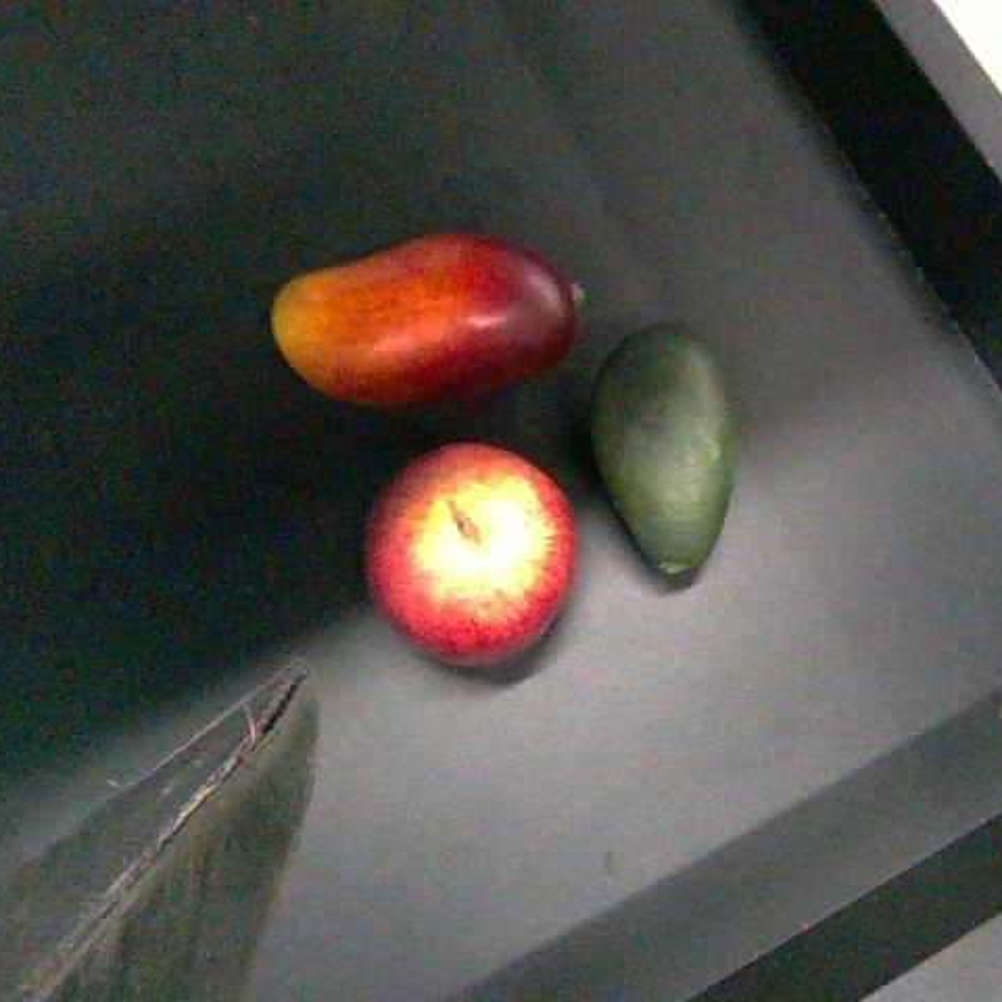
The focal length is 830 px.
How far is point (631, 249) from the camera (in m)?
0.39
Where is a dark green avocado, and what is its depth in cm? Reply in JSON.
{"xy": [666, 441], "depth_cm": 32.5}
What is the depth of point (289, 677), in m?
0.09
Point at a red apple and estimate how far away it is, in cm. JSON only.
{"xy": [468, 552], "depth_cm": 27.3}
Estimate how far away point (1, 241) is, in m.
0.37
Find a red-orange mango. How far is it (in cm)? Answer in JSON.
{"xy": [424, 314], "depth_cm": 32.0}
